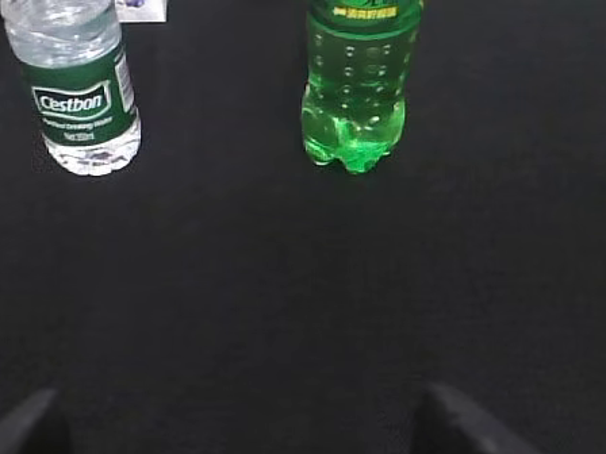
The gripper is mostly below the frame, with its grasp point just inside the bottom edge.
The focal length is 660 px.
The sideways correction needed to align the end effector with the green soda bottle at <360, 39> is 0.06m right.
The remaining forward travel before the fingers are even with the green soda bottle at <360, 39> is 0.25m.
